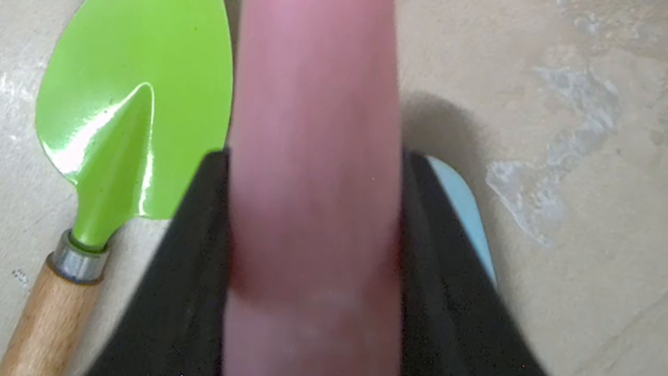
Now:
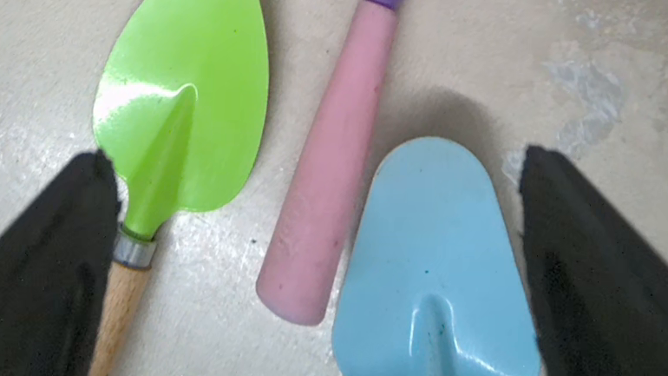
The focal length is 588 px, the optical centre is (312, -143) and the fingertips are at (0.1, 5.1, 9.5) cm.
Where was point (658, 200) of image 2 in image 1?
[650, 215]
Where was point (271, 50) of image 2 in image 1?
[236, 49]
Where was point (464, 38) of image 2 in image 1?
[451, 39]
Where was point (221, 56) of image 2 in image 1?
[180, 53]
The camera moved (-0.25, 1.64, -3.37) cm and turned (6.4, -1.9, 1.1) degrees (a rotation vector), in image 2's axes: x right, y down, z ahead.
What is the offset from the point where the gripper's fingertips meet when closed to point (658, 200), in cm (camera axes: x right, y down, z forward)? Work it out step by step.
Same point in image 1: (650, 215)
Lens distortion: small
Corrected for the turn = (650, 215) rotated by (-6.4, 1.9, -1.1) degrees = (713, 314)
Shift in y = 314 - 200 = 114 px
Pixels from centre = 314 - (-143) = 457 px
Depth = (focal length × move down - pixels from centre × move ahead) / shift = (588 × 1.64 - 457 × (-3.37)) / 114 = (964.32 - (-1540.09)) / 114 = 2504.41 / 114 = 22.0 cm
Right of the camera ≈ 13.0 cm
Down from the camera ≈ 12.0 cm
Offset = (right, down, depth) - fingertips = (13.0, 12.0, 22.0) - (0.1, 5.1, 9.5) = (12.9, 6.9, 12.5) cm
Between the fingers? no
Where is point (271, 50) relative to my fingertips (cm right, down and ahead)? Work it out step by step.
Same point in image 1: (236, 49)
Lens distortion: small
Corrected for the turn = (236, 49) rotated by (-6.4, 1.9, -1.1) degrees = (257, 125)
Shift in y = 125 - 50 = 75 px
Pixels from centre = 125 - (-143) = 268 px
Depth = (focal length × move down - pixels from centre × move ahead) / shift = (588 × 1.64 - 268 × (-3.37)) / 75 = (964.32 - (-903.16)) / 75 = 1867.48 / 75 = 24.9 cm
Right of the camera ≈ -1.7 cm
Down from the camera ≈ 7.6 cm
Offset = (right, down, depth) - fingertips = (-1.7, 7.6, 24.9) - (0.1, 5.1, 9.5) = (-1.8, 2.5, 15.4) cm
Between the fingers? no
